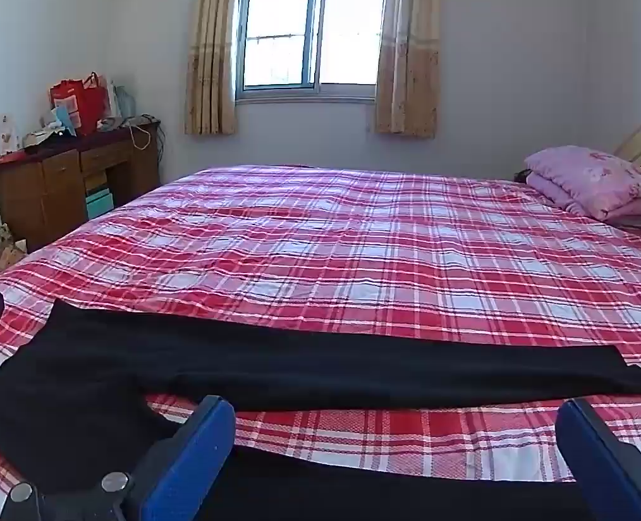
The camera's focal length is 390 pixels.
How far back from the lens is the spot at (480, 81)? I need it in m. About 2.04m.
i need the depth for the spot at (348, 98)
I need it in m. About 2.30m.
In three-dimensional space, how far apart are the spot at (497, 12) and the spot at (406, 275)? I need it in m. About 2.15m.
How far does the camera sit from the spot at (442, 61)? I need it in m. About 2.05m.
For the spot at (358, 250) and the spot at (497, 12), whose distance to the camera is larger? The spot at (497, 12).
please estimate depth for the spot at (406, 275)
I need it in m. About 0.67m.
